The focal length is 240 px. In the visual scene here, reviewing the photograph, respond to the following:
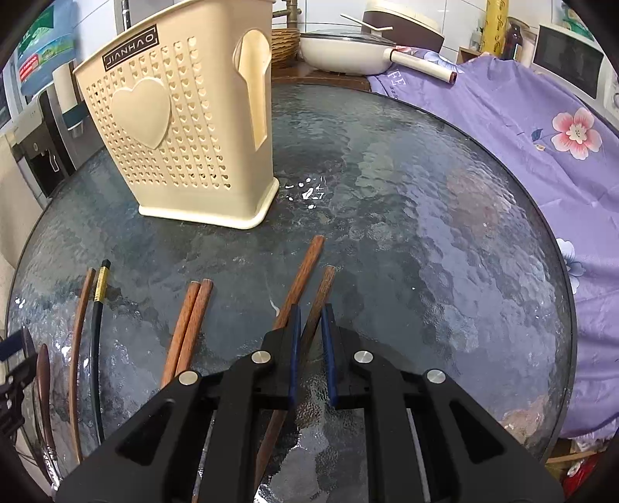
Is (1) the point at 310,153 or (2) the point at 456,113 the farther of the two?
(2) the point at 456,113

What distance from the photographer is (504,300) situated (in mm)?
135

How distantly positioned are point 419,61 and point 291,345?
66.6 cm

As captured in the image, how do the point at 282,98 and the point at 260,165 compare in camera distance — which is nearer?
the point at 260,165

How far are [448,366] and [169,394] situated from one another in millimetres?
140

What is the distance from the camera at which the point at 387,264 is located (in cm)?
15.5

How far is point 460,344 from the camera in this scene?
0.119 metres

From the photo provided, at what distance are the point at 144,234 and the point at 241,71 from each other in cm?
15.5

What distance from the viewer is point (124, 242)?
167 mm

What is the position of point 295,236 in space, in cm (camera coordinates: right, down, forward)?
(-1.0, -0.9, 16.9)

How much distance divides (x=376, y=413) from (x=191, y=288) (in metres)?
0.124

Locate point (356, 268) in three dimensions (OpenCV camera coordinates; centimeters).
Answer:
(3.0, 1.2, 15.4)

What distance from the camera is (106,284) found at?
0.452 ft

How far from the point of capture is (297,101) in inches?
14.36

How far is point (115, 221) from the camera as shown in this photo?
0.603ft

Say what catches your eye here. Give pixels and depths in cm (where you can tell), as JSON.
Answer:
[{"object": "white pan", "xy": [348, 54], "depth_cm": 45.2}, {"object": "purple flowered cloth", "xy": [522, 136]}, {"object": "gold band", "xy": [100, 294]}, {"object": "cream perforated holder", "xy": [174, 132], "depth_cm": 11.3}, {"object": "brown chopstick", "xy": [325, 283], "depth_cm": 14.6}]

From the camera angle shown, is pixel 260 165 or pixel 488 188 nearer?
pixel 260 165

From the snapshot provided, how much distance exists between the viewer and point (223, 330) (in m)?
0.126
